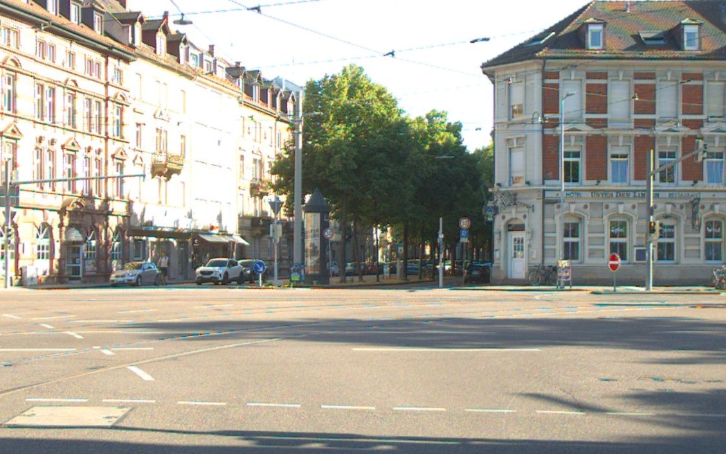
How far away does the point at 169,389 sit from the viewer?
38.0 ft

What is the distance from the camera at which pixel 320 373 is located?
13376 mm

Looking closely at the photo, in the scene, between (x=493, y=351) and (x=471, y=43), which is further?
(x=471, y=43)

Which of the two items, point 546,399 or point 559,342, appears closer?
point 546,399

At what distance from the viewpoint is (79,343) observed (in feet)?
55.9

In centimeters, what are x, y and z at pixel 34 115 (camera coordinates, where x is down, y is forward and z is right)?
(-612, 6353, -1884)

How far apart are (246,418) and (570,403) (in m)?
3.59

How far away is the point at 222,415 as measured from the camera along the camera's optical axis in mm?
9911

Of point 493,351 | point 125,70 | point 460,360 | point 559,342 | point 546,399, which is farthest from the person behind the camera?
point 125,70

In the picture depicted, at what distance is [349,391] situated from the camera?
38.5 feet

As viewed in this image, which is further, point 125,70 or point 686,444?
point 125,70

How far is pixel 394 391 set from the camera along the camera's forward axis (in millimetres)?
11898

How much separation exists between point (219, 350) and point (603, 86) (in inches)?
1811

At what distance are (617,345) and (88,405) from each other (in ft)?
33.1

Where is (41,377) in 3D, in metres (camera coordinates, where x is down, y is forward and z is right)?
(1.61, 12.37, -3.62)

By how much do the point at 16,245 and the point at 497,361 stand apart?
50.9 metres

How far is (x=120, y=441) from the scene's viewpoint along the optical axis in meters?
8.42

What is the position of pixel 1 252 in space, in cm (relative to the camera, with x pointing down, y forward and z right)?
(132, 6016, -1973)

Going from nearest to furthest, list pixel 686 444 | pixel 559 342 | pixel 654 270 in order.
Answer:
pixel 686 444, pixel 559 342, pixel 654 270

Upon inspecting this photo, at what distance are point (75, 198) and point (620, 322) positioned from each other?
49.8 m

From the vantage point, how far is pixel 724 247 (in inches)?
2336

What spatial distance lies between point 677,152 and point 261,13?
43546 mm

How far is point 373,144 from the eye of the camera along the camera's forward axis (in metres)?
68.1
